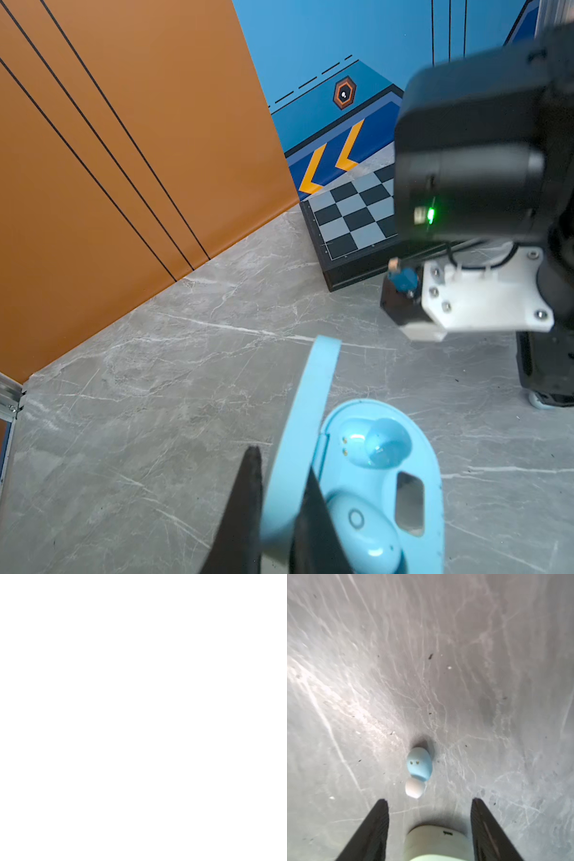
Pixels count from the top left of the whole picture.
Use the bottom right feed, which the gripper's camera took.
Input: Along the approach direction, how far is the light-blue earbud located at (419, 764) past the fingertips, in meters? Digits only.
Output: 0.030
